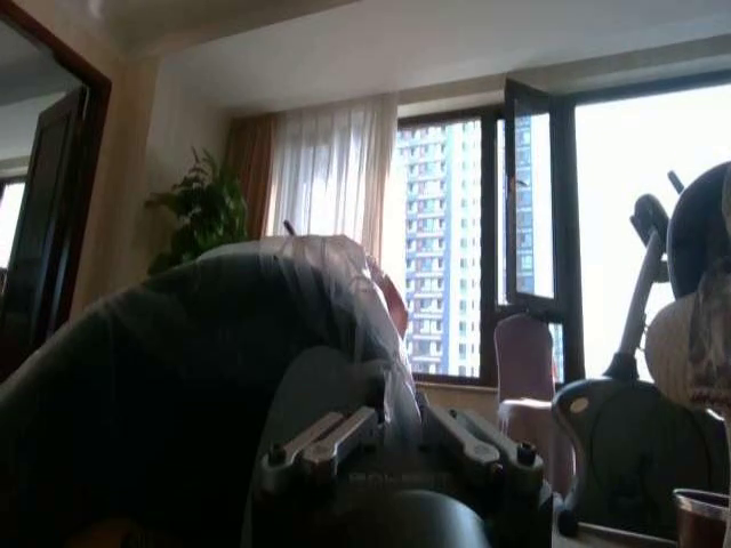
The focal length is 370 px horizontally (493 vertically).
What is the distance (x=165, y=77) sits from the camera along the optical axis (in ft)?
9.549

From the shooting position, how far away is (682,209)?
981 mm

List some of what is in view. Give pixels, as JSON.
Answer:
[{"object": "bin", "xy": [194, 365]}]

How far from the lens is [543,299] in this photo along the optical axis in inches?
108.52

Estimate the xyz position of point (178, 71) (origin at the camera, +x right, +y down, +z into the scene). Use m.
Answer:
(-1.554, -1.289, 3.016)

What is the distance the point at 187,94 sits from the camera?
313.0 centimetres

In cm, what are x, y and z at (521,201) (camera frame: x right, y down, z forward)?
(114.9, -45.3, 279.3)

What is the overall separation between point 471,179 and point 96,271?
294.7cm

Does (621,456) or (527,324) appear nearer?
(621,456)

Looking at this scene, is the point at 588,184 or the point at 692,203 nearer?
the point at 692,203

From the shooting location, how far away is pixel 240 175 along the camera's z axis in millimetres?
3506

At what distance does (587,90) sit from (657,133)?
0.547m

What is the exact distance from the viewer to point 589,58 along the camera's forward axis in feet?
8.764

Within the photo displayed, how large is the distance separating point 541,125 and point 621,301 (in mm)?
1192

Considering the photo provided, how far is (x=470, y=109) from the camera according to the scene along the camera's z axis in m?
3.243

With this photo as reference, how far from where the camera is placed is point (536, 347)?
2579mm

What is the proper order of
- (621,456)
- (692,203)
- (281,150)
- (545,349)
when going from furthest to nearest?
(281,150) > (545,349) > (621,456) > (692,203)

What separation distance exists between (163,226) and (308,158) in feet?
4.309
